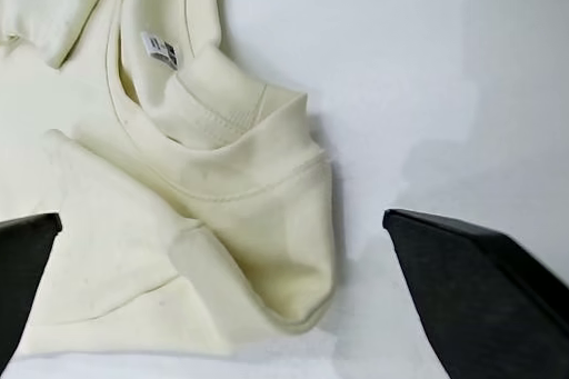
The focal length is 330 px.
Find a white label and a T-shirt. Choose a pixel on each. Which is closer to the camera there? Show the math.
White label: pixel (157, 47), depth ≈ 16.4 cm
T-shirt: pixel (83, 97), depth ≈ 20.5 cm
Depths: 16.4 < 20.5
Closer to the camera: white label
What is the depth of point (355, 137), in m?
0.125
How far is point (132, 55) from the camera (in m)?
0.163
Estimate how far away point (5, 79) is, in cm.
26.2
